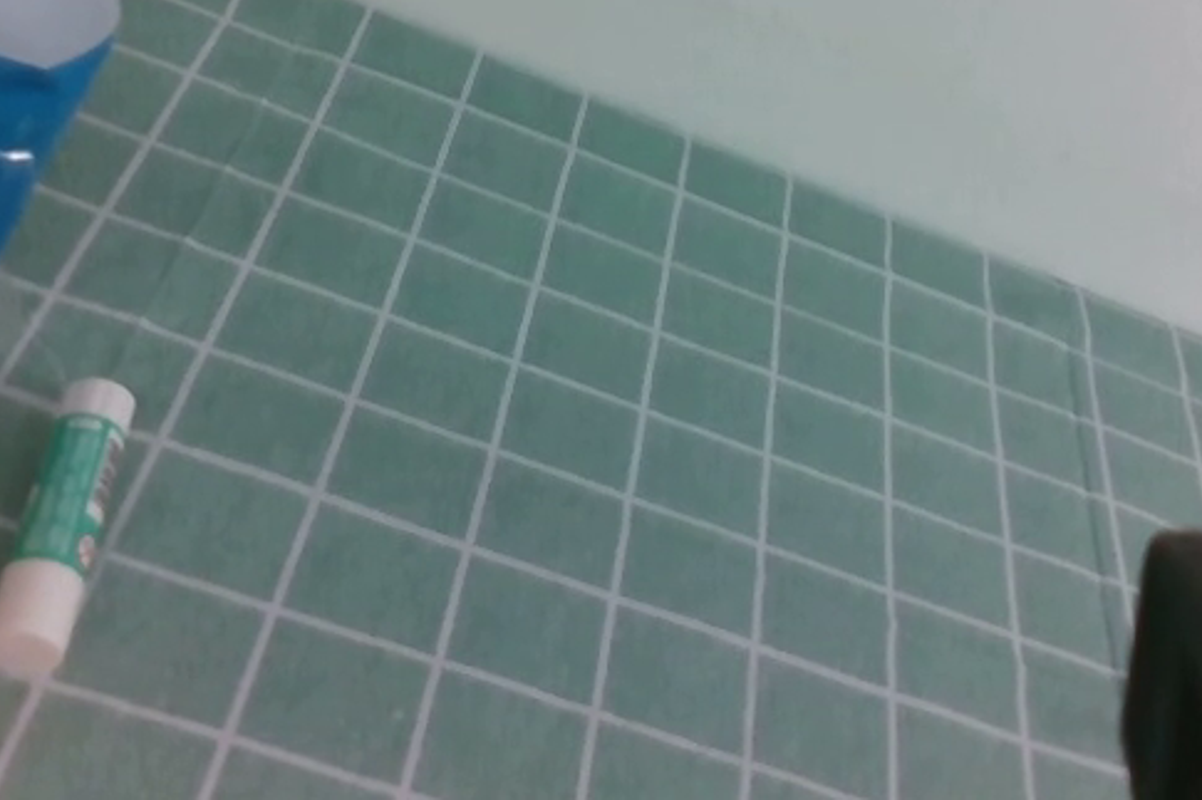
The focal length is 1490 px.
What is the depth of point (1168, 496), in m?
0.619
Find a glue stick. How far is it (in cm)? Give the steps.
Position in the image: (40, 590)
Edge pixels: (13, 673), (110, 381)
Span in pixels = √((110 - 13)² + (673 - 381)²) = 308 px
Real span ≈ 8.5 cm
Distance from the camera = focal length × real span / span in pixels = 1490 × 8.5 / 308 = 41.1 cm
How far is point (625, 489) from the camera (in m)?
0.509
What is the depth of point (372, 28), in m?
0.632
